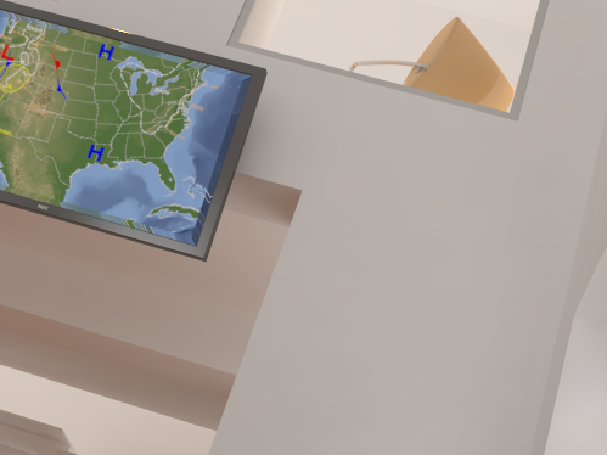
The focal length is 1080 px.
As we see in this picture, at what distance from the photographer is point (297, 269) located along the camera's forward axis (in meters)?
4.25

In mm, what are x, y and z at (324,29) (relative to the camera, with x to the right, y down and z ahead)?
(91, -878, 4846)

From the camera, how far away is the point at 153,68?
4408mm

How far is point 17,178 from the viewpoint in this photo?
433 centimetres

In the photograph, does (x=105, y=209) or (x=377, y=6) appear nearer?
(x=105, y=209)

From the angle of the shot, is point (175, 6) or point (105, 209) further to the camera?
point (175, 6)

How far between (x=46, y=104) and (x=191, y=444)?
21.6 feet

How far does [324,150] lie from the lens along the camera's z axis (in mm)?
4523

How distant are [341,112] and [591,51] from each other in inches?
45.5

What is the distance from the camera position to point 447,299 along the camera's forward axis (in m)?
4.21

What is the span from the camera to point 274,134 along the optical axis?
4.55m

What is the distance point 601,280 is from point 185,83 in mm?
1814

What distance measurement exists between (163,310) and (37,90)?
104 inches

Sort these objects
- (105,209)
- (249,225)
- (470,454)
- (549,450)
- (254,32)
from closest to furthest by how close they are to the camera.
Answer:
1. (549,450)
2. (470,454)
3. (105,209)
4. (254,32)
5. (249,225)

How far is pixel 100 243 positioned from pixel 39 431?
12.1ft

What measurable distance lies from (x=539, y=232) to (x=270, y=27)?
1.51m

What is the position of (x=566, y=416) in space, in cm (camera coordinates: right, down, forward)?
(90, 65, 367)

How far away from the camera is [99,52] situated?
4436 millimetres

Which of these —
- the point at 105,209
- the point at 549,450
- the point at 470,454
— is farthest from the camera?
the point at 105,209

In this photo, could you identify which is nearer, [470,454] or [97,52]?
[470,454]

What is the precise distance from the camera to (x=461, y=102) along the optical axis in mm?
4663

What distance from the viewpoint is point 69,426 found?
10.5 meters

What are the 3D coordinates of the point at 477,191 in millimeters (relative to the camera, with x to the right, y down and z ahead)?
(712, -146, 4441)
